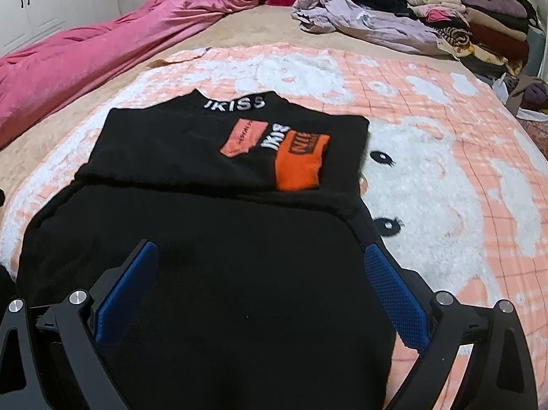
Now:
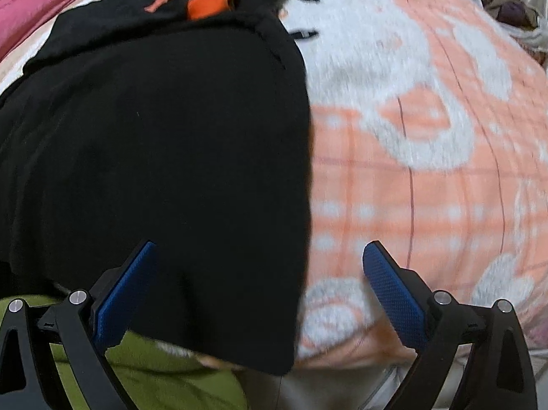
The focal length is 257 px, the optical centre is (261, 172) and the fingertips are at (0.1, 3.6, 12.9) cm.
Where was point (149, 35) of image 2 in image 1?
[231, 198]
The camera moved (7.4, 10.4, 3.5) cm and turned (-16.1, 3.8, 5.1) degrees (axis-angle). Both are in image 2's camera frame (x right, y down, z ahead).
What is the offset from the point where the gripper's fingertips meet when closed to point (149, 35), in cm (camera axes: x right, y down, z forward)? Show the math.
Same point in image 1: (231, 198)
Lens distortion: too large to triangulate
Estimated depth ≈ 23.1 cm
Right of the camera ≈ -12.2 cm
Down from the camera ≈ -15.0 cm
Offset = (right, down, depth) - fingertips = (-12.2, -15.0, 23.1) - (0.1, 3.6, 12.9) = (-12.3, -18.6, 10.2) cm
Would closing now pinch that exact spot? no
